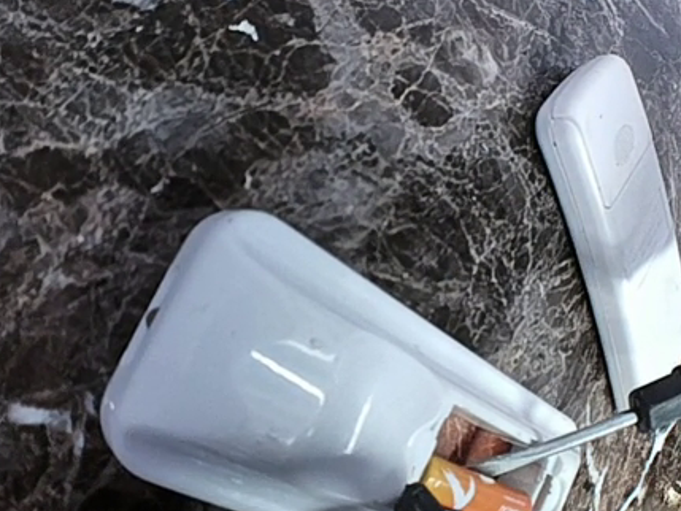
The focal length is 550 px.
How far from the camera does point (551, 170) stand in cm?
15.3

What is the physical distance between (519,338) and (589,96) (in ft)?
0.242

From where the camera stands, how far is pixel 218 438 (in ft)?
0.267

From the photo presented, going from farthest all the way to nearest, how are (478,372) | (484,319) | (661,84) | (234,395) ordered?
(661,84) → (484,319) → (478,372) → (234,395)

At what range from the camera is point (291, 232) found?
3.51 inches

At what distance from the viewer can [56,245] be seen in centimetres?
8.1

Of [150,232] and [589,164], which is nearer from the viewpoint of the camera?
[150,232]

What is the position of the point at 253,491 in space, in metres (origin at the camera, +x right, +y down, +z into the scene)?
(-0.014, 0.040, 0.085)

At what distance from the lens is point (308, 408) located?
8.9 cm

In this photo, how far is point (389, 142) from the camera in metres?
0.121

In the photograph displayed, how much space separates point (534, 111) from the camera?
15.4 cm

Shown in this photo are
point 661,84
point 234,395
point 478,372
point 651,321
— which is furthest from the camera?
point 661,84

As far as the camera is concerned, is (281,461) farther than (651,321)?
No

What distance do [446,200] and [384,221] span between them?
2.1cm

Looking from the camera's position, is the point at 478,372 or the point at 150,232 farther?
the point at 478,372

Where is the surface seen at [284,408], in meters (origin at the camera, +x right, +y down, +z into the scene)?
(-0.009, 0.025, 0.087)

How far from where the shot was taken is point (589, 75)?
149mm

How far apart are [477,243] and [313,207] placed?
0.051 metres

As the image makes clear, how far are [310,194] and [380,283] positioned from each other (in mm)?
26

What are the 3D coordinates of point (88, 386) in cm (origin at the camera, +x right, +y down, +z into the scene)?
(-4.3, 2.3, 8.5)

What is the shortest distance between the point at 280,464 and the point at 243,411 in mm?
12

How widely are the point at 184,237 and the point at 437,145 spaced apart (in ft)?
0.219

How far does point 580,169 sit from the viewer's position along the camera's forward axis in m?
0.145
